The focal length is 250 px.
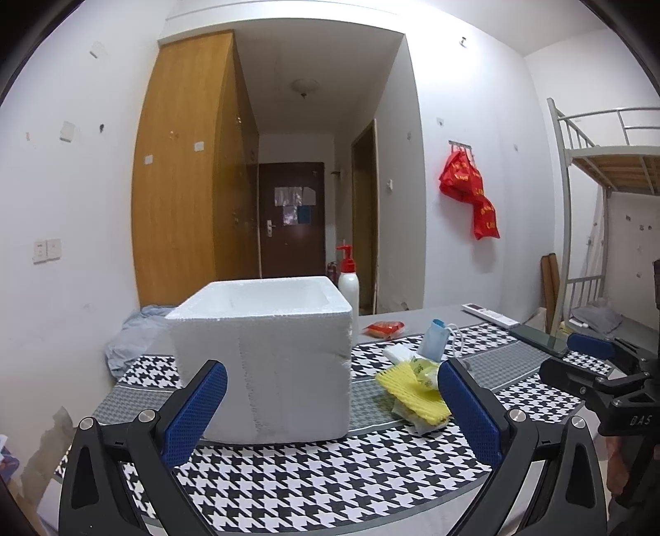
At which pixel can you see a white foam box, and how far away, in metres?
(264, 354), 0.218 metres

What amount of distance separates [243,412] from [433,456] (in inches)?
8.29

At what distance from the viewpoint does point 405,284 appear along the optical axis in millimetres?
1800

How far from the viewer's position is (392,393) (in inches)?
11.73

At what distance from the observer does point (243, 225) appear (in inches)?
94.35

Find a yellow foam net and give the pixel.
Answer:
(414, 391)

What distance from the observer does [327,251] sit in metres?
4.047

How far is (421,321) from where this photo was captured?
61.8cm

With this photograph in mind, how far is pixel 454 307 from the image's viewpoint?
0.712 meters

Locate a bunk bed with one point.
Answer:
(611, 164)

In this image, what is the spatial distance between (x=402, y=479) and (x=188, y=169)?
1633mm

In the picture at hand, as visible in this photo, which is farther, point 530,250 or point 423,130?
point 530,250

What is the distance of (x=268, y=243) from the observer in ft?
12.613

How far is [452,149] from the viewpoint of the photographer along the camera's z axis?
53.61 inches

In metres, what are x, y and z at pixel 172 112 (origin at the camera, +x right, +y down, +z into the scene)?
(-1.013, -1.111, 1.081)

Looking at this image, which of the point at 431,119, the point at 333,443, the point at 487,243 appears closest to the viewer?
the point at 333,443

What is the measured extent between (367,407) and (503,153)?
2.092 metres

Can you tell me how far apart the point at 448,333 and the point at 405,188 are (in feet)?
5.073

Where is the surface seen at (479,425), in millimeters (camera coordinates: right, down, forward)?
(51, 48, 68)

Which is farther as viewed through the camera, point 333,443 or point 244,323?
point 333,443
